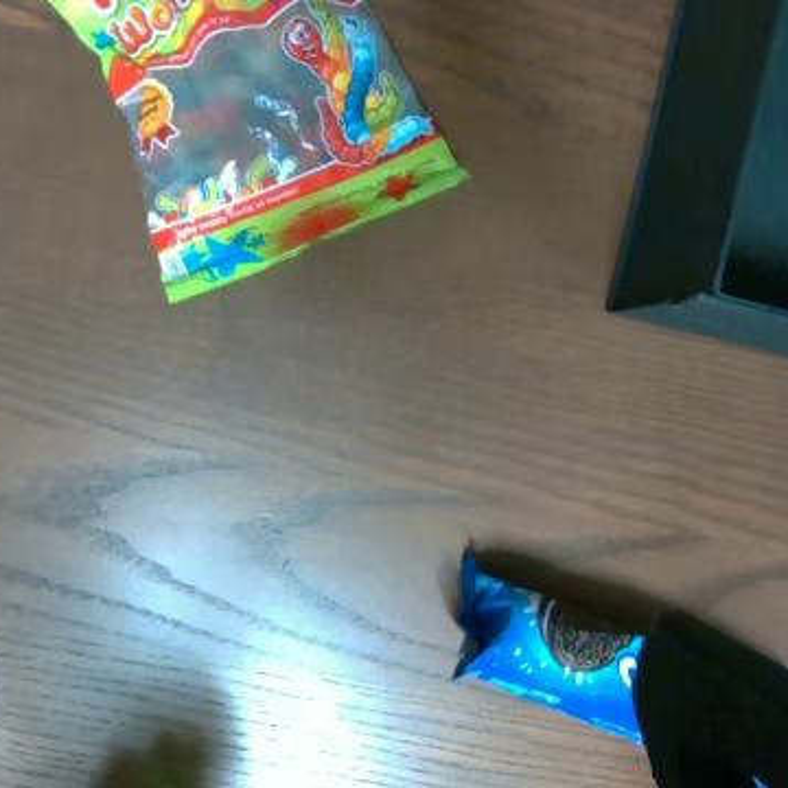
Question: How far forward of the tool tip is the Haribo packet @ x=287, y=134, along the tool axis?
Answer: 24.4 centimeters

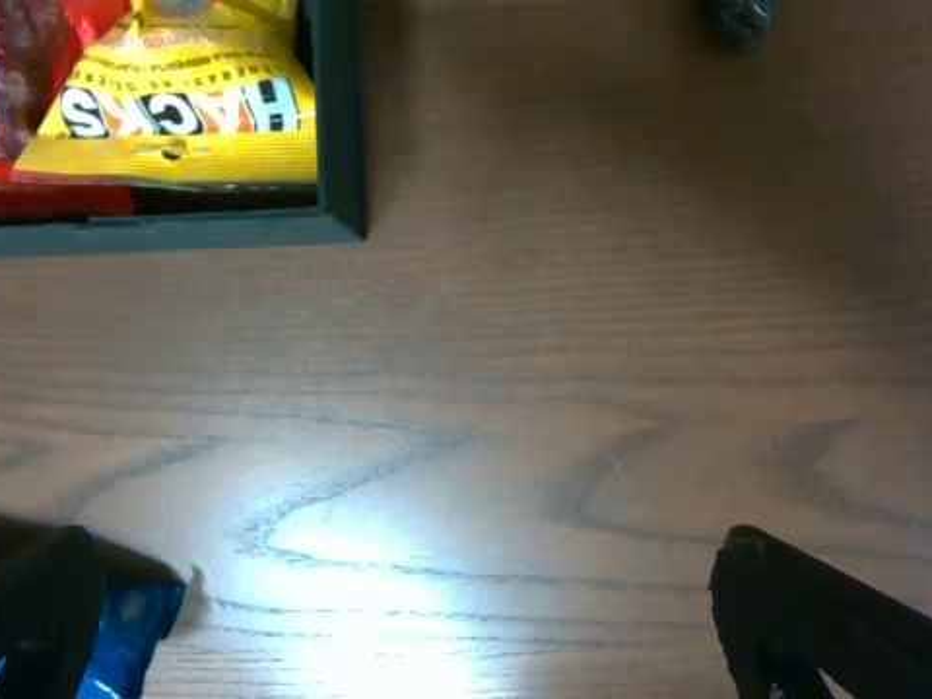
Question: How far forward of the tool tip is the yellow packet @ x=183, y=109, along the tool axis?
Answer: 16.4 centimeters

